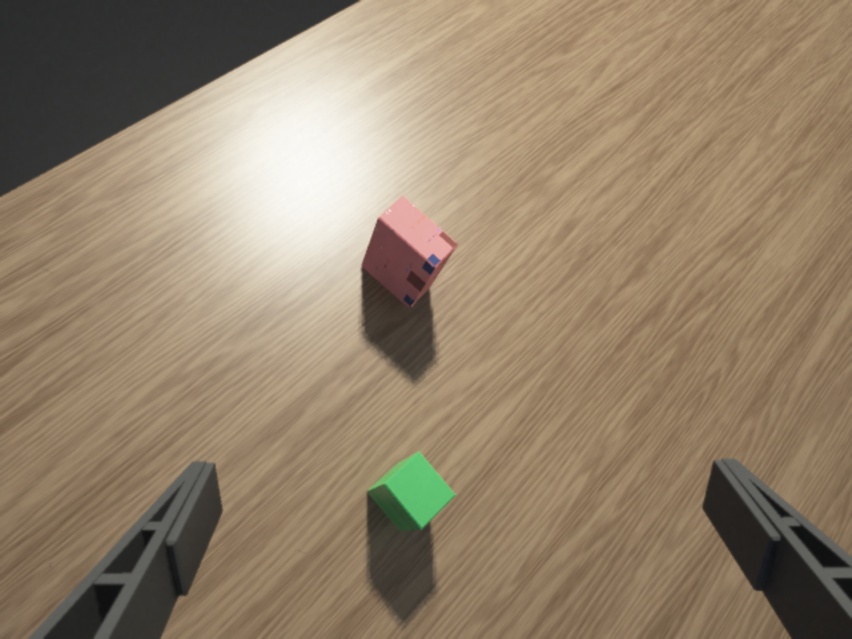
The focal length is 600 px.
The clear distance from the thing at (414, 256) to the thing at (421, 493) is 99 mm.
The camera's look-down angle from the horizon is 66°.
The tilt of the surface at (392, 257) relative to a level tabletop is 90°.
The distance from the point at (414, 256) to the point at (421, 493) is 129 mm.
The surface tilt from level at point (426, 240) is 0°.
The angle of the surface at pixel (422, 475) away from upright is 90°.
